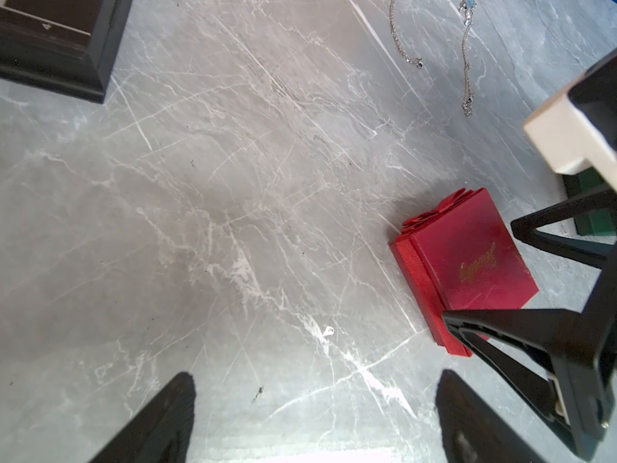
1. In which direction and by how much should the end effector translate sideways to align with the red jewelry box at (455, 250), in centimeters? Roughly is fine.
right by 10
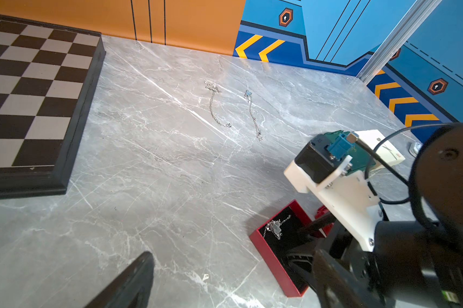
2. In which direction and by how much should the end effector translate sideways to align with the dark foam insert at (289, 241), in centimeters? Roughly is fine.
right by 7
